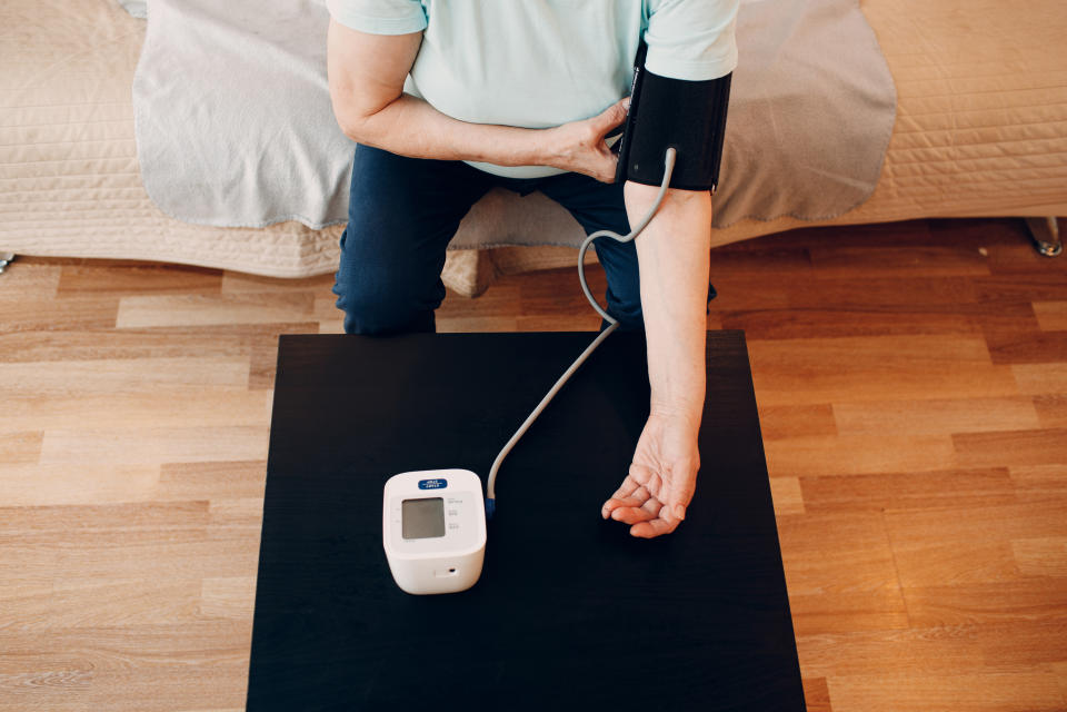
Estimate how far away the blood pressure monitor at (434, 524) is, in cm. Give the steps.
Opposite edges: (434, 470), (434, 594)
Real size ~ 10.5 cm
Size in pixels = 594 - 470 = 124 px
Focal length ~ 770 px
Distance from the camera = focal length * real size / size in pixels = 770 * 10.5 / 124 = 65.2 cm
